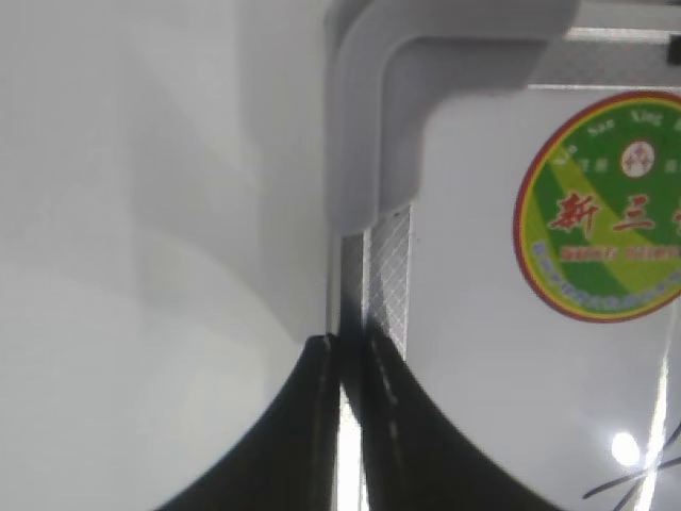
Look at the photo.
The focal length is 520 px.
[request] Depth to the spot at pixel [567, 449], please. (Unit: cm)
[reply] 14.3 centimeters
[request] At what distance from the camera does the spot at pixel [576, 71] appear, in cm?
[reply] 11.2 centimeters
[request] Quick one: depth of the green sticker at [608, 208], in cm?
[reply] 12.2 centimeters
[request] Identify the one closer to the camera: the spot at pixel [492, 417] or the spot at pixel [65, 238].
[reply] The spot at pixel [65, 238]
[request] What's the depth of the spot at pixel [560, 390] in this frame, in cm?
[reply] 13.7 centimeters
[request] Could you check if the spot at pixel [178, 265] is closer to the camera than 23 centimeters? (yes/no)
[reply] Yes
